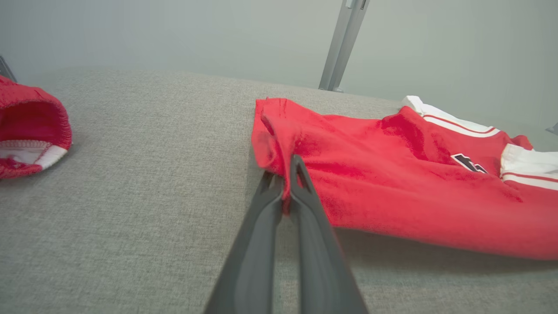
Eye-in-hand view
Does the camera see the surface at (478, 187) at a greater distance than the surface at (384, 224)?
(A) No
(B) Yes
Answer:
(B)
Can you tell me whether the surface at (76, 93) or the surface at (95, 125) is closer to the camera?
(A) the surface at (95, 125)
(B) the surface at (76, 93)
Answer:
(A)
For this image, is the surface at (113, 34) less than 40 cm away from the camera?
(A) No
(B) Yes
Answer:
(A)
